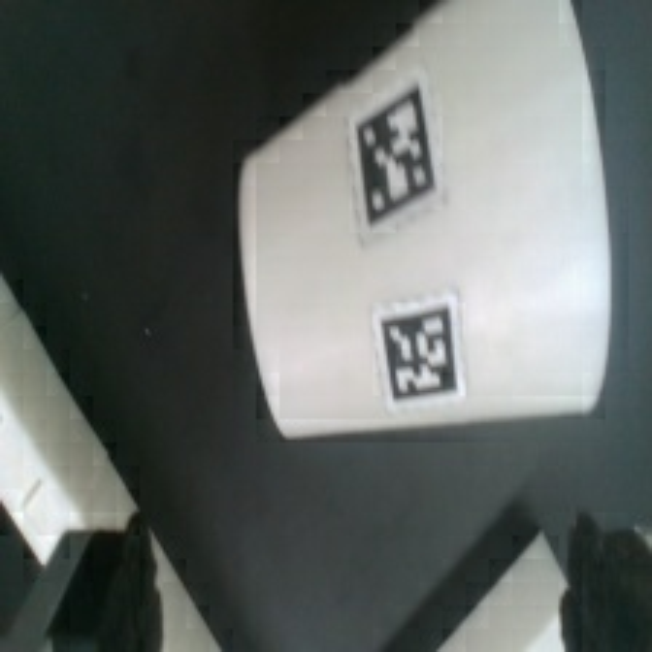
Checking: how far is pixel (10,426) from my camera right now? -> 178 mm
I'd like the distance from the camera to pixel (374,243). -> 135 mm
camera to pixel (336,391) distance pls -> 149 mm
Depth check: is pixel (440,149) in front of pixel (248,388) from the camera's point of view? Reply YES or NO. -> YES
